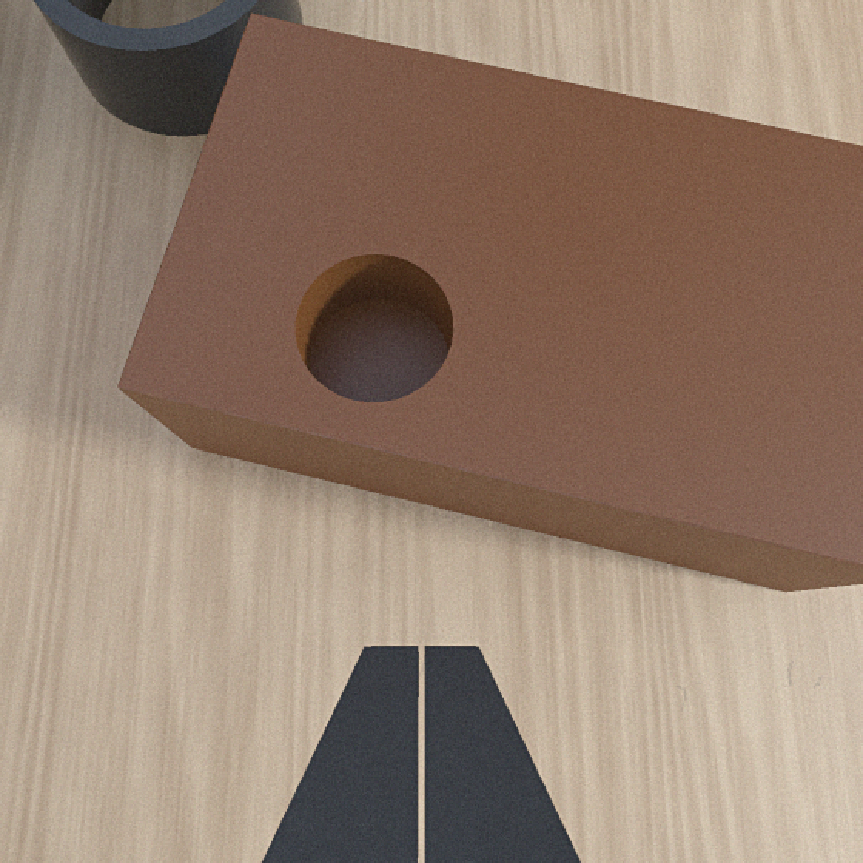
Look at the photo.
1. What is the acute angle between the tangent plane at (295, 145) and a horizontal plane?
0 deg
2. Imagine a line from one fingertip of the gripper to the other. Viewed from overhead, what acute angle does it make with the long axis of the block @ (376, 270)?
14 deg
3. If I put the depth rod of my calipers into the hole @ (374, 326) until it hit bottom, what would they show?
31 millimeters
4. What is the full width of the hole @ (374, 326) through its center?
44 millimeters
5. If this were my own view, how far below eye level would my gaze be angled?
76 deg
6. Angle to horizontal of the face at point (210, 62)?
90 deg
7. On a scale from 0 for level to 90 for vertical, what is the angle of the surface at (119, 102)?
90 deg
